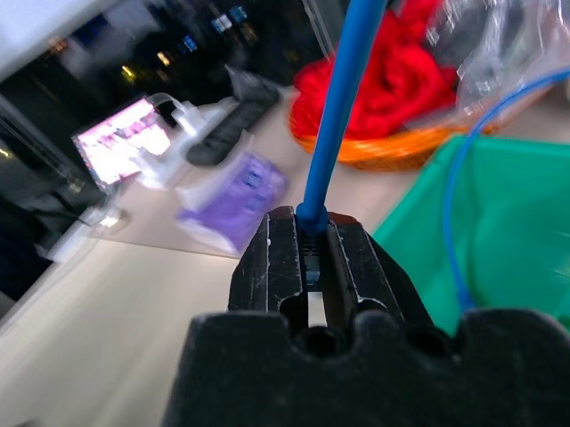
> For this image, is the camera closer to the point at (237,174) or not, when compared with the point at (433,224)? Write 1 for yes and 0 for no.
0
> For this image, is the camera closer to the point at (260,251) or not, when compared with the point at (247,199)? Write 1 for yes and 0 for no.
1
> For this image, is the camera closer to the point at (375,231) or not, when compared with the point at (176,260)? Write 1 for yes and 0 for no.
1
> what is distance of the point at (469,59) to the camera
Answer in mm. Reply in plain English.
It's 290 mm away.
